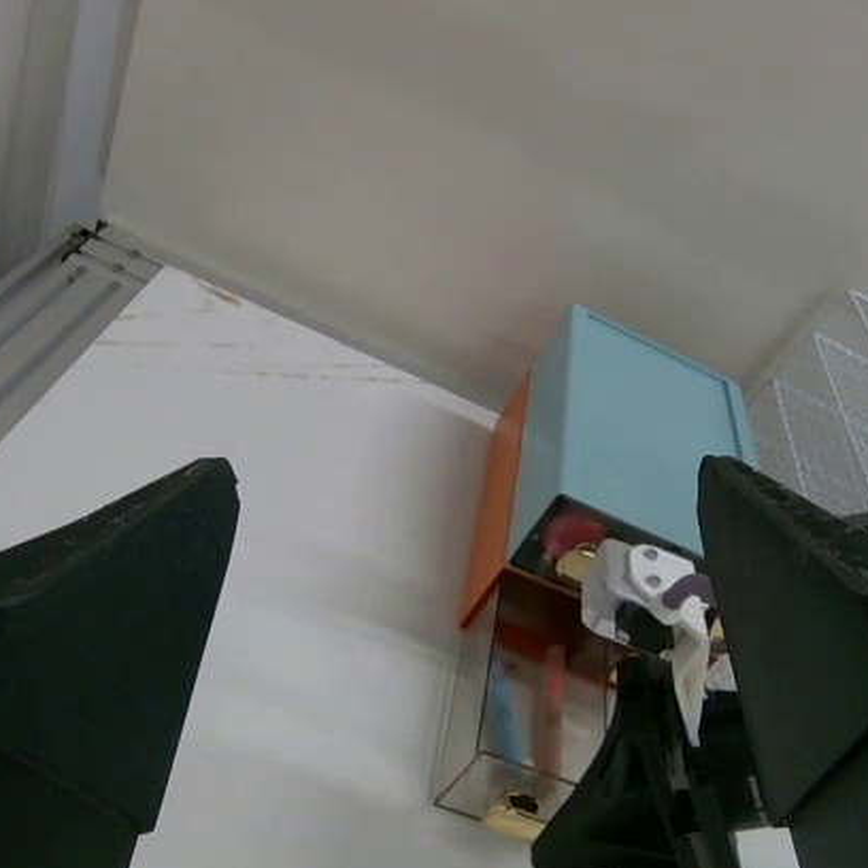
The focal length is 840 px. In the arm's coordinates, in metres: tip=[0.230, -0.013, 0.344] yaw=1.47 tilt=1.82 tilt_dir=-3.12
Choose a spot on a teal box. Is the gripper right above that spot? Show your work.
Teal box: at (626, 415)
Spot straight below the gripper: below the image
Error right in the image ≈ 0.201 m
Error up in the image ≈ 0.349 m
Image right, in the arm's axes = (cos(yaw), sin(yaw)) = (cos(1.47), sin(1.47)) = (0.101, 0.995)
Image up, in the arm's axes = (-sin(yaw), cos(yaw)) = (-0.995, 0.101)
Move = error right × image right + error up × image up = 0.201 × (0.101, 0.995) + 0.349 × (-0.995, 0.101) = (-0.327, 0.235) m
New position = tip + move = (0.230, -0.013) + (-0.327, 0.235) = (-0.097, 0.222) m
Length of the move = √((-0.327)² + 0.235²) = 0.403 m
Lined up (within 0.02 m)? 0.403 ≥ 0.02, so no
